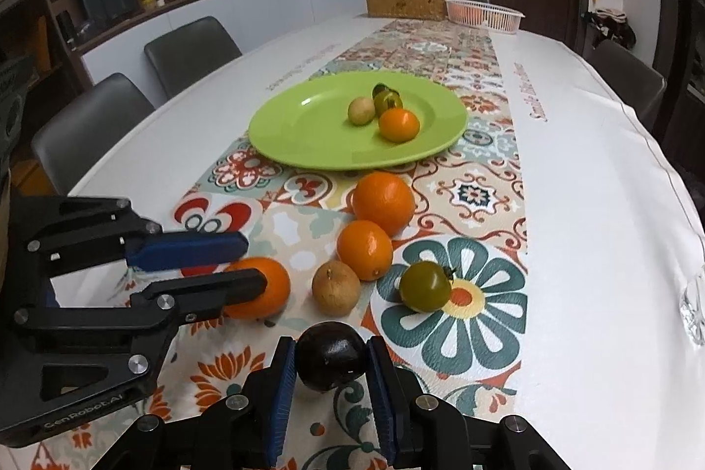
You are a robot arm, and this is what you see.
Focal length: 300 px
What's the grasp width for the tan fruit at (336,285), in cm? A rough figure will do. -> 3 cm
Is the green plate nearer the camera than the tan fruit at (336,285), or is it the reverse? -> the tan fruit
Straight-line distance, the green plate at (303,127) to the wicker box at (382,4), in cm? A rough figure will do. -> 85 cm
